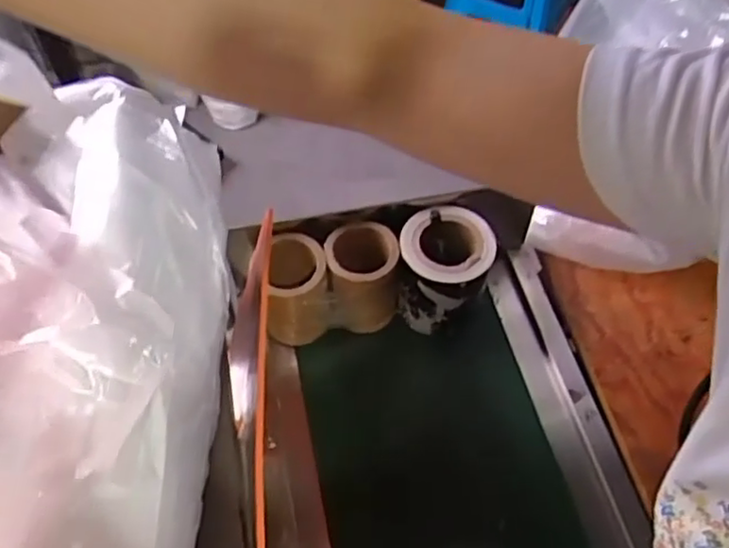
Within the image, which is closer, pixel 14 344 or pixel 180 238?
pixel 14 344

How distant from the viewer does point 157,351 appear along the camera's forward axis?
42.4 centimetres

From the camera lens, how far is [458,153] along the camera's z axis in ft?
1.05

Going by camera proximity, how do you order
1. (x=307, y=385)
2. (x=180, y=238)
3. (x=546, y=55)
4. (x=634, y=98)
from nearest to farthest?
1. (x=634, y=98)
2. (x=546, y=55)
3. (x=180, y=238)
4. (x=307, y=385)

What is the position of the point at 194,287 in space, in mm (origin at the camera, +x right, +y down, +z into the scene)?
(-130, 10, 501)

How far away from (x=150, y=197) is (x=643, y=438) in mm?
680

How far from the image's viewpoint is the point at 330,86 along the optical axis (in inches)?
12.10

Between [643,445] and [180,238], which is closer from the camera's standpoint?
[180,238]

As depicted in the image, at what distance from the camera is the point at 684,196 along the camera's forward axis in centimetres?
27.0

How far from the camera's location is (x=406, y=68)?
1.017 ft

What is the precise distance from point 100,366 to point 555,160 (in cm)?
30.0

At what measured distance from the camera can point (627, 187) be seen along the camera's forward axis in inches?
10.84

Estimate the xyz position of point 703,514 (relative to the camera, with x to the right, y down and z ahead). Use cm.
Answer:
(15.3, 10.8, 29.5)

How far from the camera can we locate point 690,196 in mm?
269

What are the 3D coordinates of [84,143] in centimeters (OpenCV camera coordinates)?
(-23.3, -10.9, 54.4)

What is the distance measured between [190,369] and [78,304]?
92mm

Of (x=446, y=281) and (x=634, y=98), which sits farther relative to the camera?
(x=446, y=281)

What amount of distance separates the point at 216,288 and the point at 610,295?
63.6 cm

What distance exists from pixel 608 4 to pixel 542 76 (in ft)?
1.78

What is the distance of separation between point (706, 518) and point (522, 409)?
0.67 metres

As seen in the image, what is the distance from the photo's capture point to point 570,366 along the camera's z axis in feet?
2.90

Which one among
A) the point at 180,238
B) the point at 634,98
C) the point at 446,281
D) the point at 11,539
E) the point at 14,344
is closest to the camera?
the point at 634,98

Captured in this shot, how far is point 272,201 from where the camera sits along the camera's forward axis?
2.684 feet
